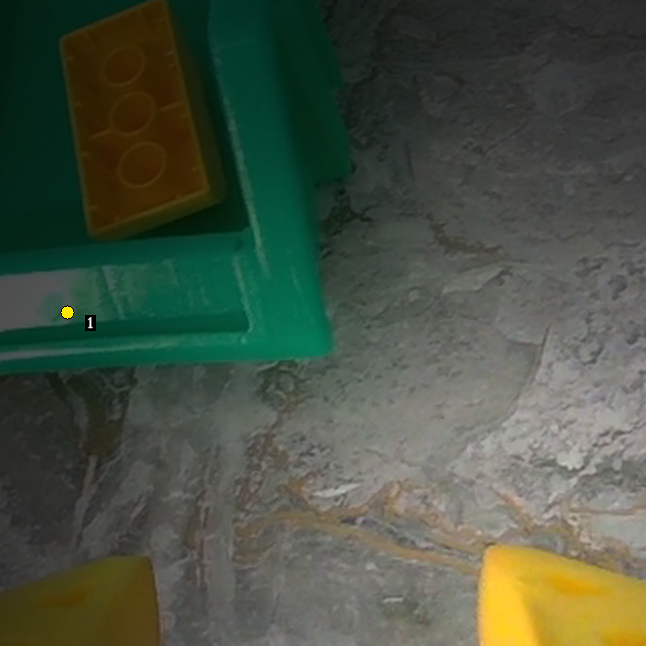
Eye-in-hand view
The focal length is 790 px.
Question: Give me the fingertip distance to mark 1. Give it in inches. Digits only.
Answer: 3.8

